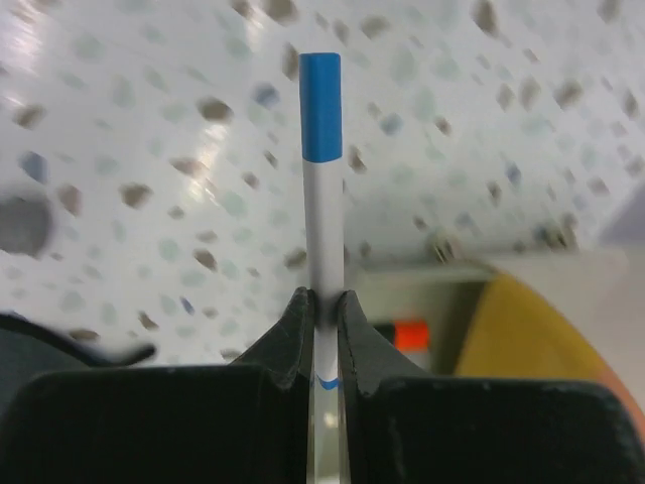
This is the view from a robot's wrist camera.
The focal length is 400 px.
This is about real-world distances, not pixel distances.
[request] Can you measure point x=436, y=447 to point x=319, y=142?
[reply] About 9.5 centimeters.
[request] Tell me whether point x=262, y=56 is closer to the camera than point x=544, y=195. Yes or no?
[reply] Yes.
[request] Check if point x=559, y=70 is closer to camera than point x=550, y=205. Yes or no?
[reply] Yes.
